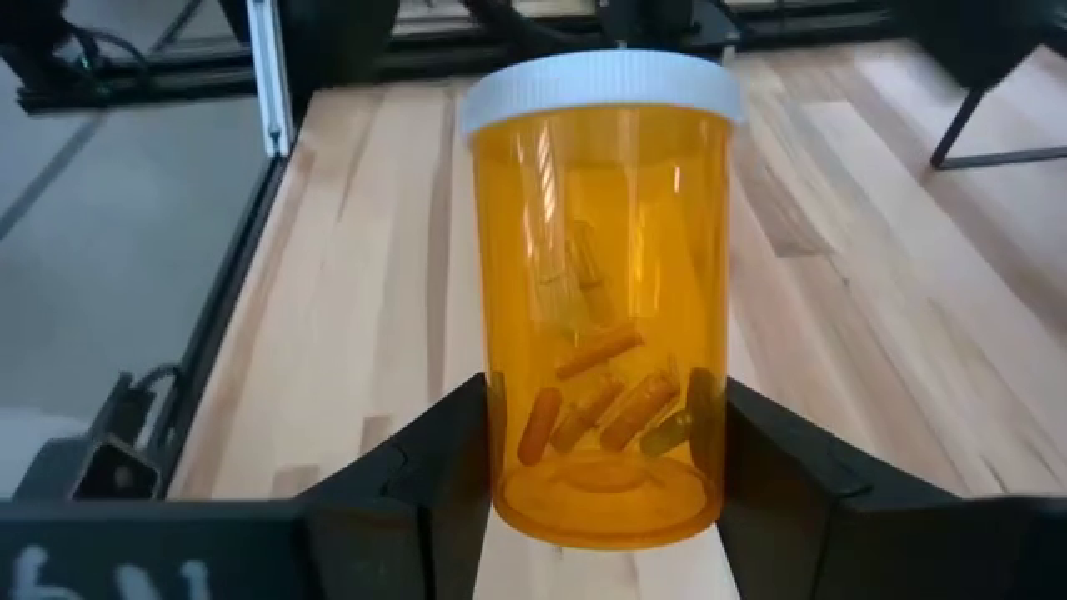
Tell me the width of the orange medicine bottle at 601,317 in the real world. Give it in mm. 36 millimetres wide.
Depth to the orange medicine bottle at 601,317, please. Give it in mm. I'd estimate 73 millimetres.
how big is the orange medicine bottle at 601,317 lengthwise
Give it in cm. around 6.5 centimetres
